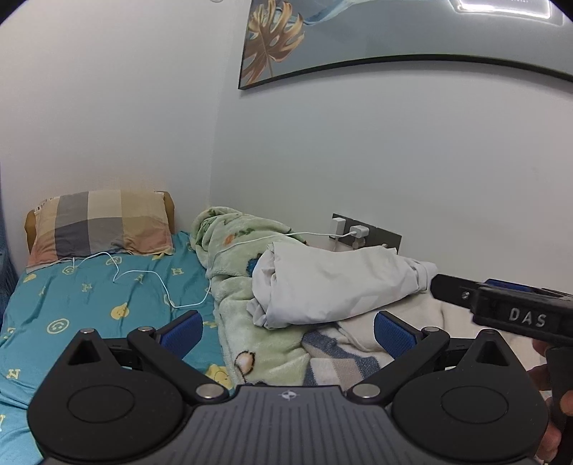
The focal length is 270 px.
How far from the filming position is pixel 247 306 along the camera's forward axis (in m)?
0.493

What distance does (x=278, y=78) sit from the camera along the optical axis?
0.946 metres

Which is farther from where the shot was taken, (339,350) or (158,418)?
(339,350)

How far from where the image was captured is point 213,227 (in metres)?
0.941

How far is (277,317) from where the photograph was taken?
401 millimetres

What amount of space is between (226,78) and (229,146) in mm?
438

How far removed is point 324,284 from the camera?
1.386ft

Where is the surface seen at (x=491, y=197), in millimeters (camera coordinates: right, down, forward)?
(481, -123, 492)

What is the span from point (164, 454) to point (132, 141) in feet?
5.021

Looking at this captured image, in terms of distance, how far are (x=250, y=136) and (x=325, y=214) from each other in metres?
0.589

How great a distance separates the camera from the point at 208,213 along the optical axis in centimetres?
108.5

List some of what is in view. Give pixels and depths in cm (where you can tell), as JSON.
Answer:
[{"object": "socket plate", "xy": [376, 236], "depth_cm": 74.8}, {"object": "white garment", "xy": [333, 283], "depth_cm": 42.5}, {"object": "white charging cable", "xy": [251, 241]}, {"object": "green fleece blanket", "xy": [247, 322], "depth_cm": 47.0}, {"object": "cream blanket", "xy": [444, 315]}]

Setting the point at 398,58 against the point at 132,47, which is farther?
the point at 132,47

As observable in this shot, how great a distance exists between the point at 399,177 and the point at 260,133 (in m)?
0.703

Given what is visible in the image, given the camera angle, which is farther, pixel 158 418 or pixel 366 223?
pixel 366 223

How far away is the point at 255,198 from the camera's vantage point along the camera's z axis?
4.000 ft

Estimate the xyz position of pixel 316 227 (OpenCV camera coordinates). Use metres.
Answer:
(0.098, -0.078, 0.944)

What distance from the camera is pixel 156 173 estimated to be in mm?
1318
